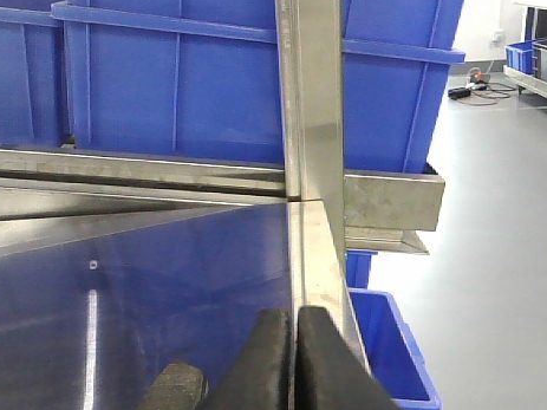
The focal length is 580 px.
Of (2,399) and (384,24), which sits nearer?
(2,399)

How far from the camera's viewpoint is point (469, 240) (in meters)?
2.447

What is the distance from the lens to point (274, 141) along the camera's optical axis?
0.727 meters

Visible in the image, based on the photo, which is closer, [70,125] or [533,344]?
[70,125]

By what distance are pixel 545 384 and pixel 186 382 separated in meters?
1.563

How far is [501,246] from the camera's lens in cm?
238.7

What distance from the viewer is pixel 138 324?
441mm

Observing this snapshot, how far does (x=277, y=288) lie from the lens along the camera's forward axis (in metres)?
0.482

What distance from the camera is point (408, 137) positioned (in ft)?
2.416

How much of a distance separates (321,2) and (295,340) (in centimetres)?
51.6

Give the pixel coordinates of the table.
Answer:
[186, 282]

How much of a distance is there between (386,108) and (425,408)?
513 mm

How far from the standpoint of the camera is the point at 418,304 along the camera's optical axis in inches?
79.74

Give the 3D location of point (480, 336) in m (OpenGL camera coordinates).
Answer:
(0.661, -0.420, -1.847)

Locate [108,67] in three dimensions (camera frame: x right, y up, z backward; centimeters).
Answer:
(-19.2, 16.0, -68.5)

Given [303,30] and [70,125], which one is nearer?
[303,30]

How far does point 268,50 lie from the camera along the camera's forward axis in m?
0.676

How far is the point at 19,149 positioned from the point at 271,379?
65.1 centimetres
